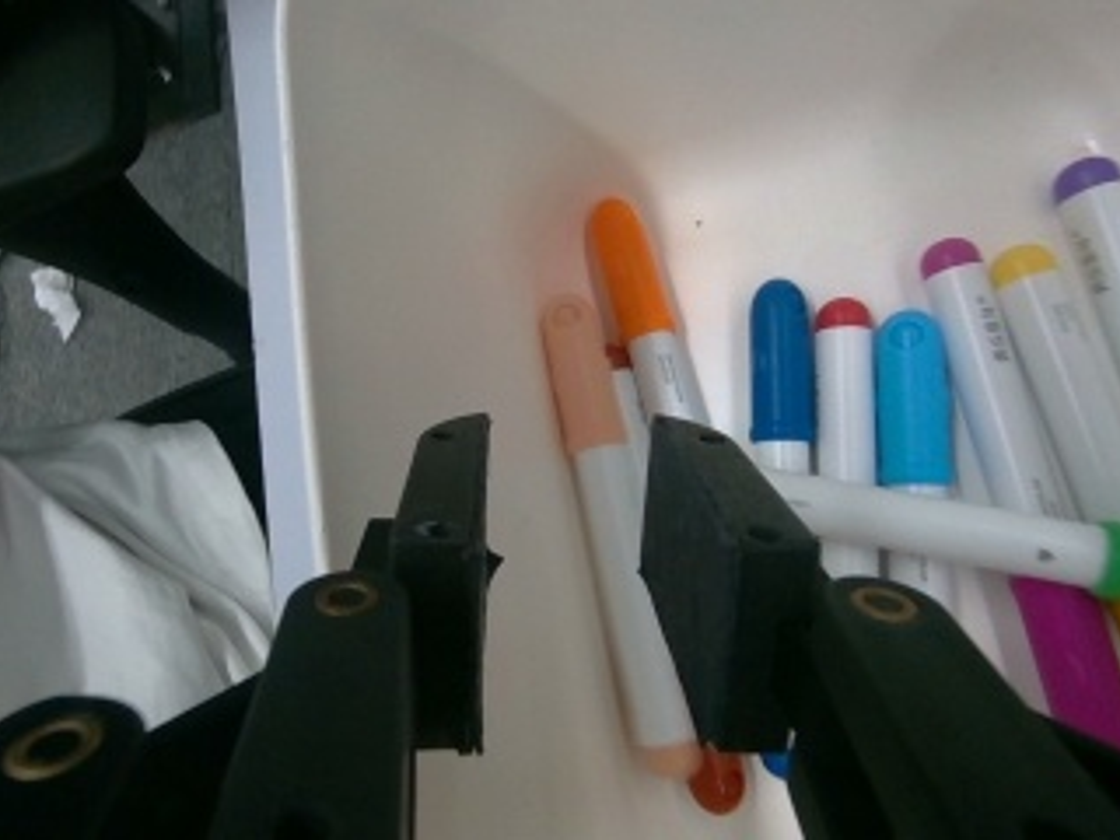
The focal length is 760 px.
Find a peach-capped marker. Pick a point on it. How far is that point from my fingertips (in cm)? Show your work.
Where the fingertips would meet: at (552, 464), depth ~ 11.2 cm
Peach-capped marker: at (589, 411), depth ~ 21.9 cm
Forward = object depth - fingertip depth = 21.9 - 11.2 = 10.7 cm
Right of the fingertips ~ 1.9 cm
Down from the fingertips ~ -0.9 cm
Total distance = sqrt(forward**2 + right**2 + down**2) = sqrt(10.7**2 + 1.9**2 + (-0.9)**2) = 10.9 cm
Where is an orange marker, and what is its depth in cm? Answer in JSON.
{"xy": [635, 278], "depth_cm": 22.6}
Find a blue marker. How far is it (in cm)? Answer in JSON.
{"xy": [778, 358], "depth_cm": 20.9}
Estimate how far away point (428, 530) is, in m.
0.08
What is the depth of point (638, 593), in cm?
21.0
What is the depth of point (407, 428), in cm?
13.6
